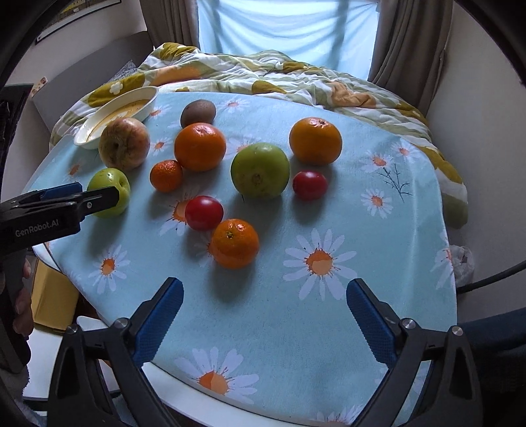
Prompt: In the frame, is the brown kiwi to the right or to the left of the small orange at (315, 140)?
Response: left

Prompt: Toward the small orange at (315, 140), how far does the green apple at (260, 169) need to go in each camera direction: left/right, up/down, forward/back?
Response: 5.4 cm right, 4.0 cm up, 2.6 cm forward

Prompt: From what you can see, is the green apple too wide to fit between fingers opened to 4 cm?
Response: yes

